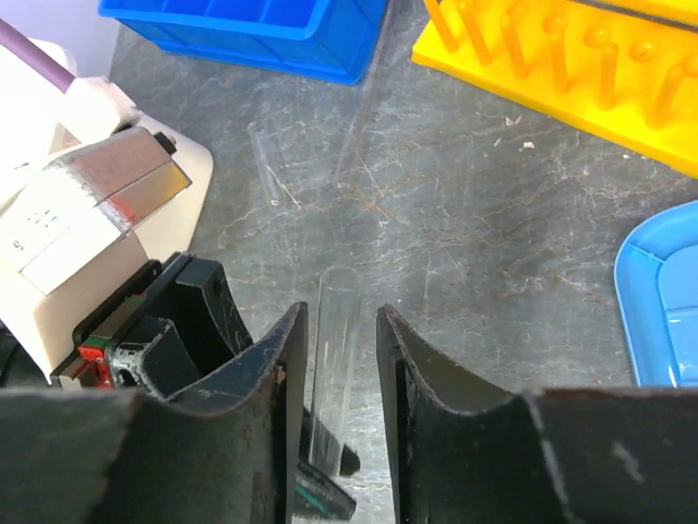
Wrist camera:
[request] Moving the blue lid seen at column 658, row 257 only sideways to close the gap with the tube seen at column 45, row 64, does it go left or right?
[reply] left
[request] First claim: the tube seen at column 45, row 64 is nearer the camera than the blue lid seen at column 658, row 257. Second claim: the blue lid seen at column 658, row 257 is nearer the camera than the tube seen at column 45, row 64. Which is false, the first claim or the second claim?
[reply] the second claim
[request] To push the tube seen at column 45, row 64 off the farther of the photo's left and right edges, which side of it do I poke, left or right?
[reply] left
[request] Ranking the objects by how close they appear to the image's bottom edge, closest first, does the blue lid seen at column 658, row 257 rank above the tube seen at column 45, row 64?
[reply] yes
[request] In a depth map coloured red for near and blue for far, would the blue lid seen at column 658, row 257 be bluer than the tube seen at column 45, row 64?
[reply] yes
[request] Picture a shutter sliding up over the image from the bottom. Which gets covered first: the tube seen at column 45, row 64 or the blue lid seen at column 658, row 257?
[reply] the blue lid
